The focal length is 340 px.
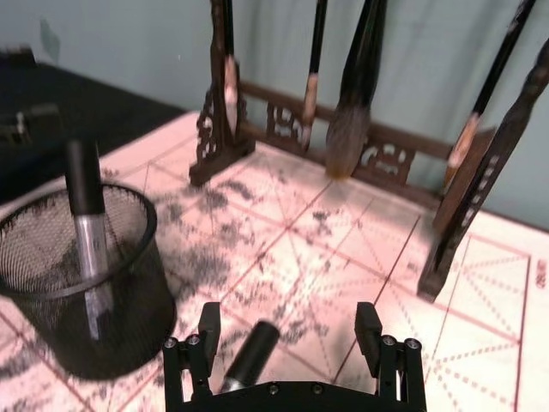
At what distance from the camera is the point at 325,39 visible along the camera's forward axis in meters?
0.365

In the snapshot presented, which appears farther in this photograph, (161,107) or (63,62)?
(63,62)

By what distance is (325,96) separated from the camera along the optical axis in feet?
1.304

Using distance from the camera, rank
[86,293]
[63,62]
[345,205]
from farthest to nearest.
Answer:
[63,62], [345,205], [86,293]

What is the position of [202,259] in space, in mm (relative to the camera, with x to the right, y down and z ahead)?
(-64, 46, 296)

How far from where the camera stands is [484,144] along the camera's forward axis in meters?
0.228

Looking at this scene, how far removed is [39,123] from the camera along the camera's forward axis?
0.256 metres

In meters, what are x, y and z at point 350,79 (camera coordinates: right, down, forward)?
(0.053, -0.090, 0.238)

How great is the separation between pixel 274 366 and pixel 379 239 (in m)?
0.156

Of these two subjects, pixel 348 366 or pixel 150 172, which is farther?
pixel 150 172

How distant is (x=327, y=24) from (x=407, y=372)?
0.348 metres

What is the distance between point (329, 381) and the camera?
0.725 ft

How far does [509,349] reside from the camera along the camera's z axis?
23.8 cm

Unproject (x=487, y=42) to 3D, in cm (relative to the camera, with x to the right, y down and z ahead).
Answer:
(18.7, -14.5, 29.4)

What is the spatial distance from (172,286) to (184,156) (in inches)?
7.59

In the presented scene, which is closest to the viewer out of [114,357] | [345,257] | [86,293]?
[86,293]

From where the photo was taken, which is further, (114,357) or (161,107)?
(161,107)

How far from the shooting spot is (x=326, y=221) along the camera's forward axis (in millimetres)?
336

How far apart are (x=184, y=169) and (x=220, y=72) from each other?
0.411ft

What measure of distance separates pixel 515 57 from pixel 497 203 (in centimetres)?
14.3

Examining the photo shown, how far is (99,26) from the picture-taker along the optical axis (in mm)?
527

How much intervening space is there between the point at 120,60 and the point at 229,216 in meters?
0.386

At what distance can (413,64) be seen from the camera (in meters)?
0.334
